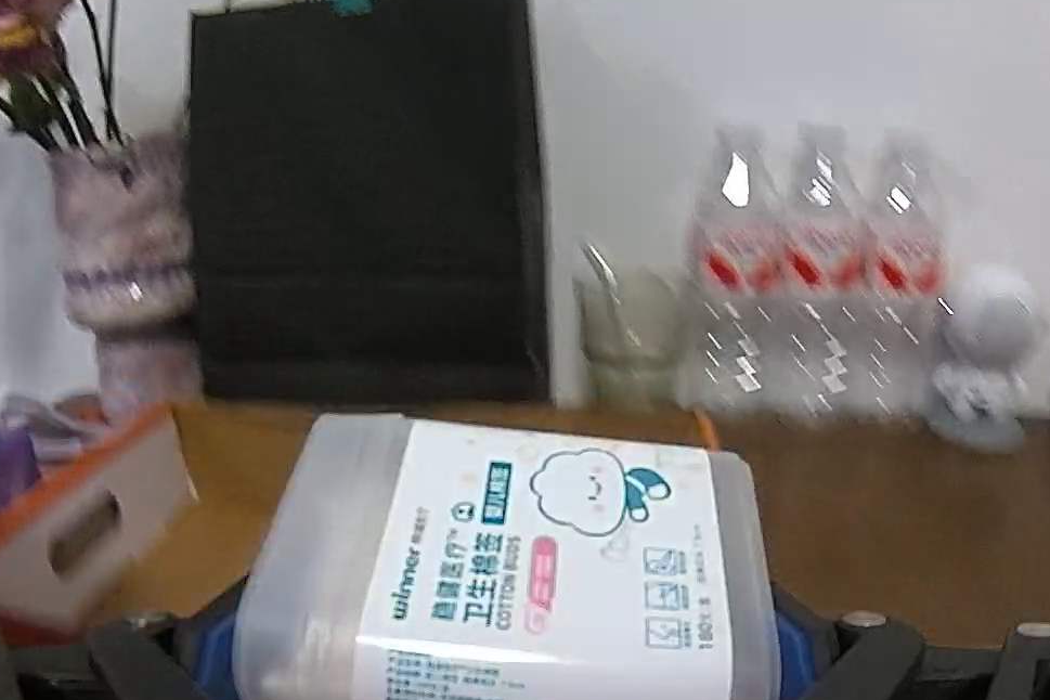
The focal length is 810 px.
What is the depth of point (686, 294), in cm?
59.2
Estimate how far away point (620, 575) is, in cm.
10.2
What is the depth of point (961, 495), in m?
0.47
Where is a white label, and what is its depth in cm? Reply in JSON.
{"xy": [547, 624], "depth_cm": 9.7}
